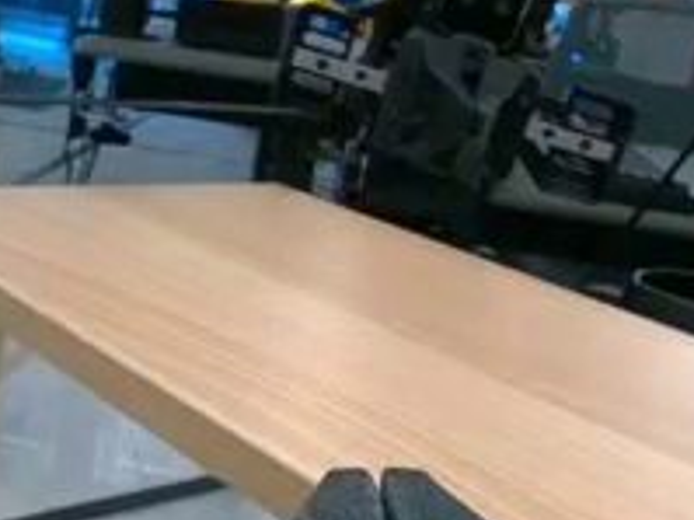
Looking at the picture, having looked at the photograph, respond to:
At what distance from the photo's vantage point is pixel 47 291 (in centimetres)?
30.6

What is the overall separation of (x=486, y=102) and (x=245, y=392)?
1.129 feet

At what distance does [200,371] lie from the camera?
268 millimetres

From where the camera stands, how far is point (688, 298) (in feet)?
2.192

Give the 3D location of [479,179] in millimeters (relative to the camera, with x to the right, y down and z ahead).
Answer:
(66, -40, 586)

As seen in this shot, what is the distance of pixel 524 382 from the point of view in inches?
12.08

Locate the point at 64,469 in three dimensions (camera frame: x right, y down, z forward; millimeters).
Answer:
(-138, 102, 535)

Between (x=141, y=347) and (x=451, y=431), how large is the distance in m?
0.079

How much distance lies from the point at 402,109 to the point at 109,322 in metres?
0.311

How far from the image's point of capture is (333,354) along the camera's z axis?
300 mm

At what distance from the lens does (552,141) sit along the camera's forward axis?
0.620 meters

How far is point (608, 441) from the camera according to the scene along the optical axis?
10.83 inches

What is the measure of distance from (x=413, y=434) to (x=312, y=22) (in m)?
0.375

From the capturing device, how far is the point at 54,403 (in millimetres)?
611

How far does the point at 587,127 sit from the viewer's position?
61.9cm

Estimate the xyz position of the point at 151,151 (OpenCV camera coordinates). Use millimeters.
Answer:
(-218, -118, 1251)
